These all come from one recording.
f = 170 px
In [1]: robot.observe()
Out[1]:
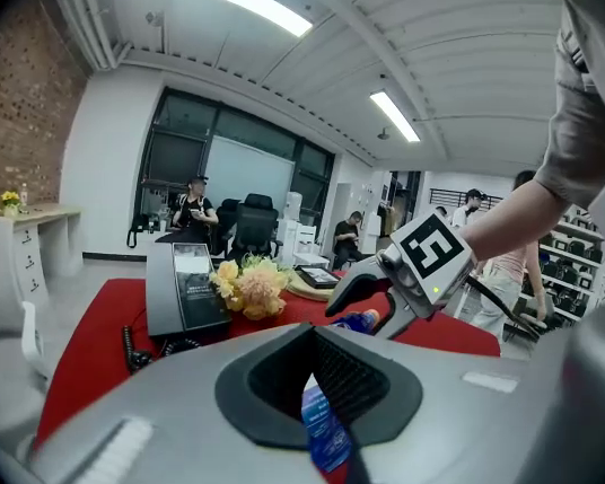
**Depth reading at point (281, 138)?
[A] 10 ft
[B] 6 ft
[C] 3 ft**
A

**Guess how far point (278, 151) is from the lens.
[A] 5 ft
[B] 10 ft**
B

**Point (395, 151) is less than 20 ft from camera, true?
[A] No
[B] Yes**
B

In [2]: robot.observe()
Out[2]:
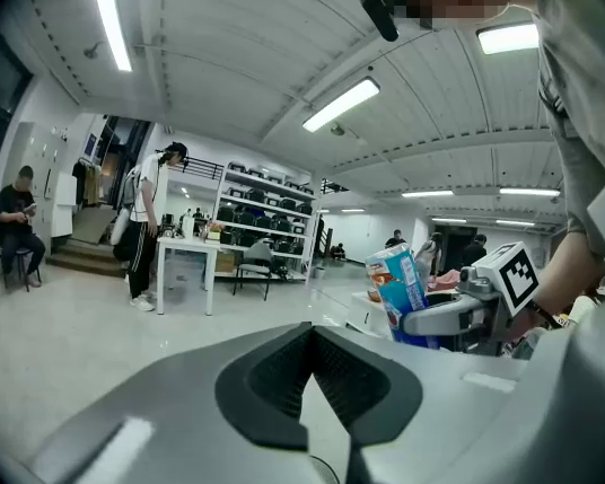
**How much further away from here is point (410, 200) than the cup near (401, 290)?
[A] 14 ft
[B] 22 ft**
A

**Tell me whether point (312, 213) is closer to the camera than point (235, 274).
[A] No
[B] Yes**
A

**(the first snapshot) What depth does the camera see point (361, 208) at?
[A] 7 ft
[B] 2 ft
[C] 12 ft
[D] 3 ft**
C

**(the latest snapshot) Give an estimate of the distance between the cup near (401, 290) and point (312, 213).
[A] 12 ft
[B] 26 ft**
A

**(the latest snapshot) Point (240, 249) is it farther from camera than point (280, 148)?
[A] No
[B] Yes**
A

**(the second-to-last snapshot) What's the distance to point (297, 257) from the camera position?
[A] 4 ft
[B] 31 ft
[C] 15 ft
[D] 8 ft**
D

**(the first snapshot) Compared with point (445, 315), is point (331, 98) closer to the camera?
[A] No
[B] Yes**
A

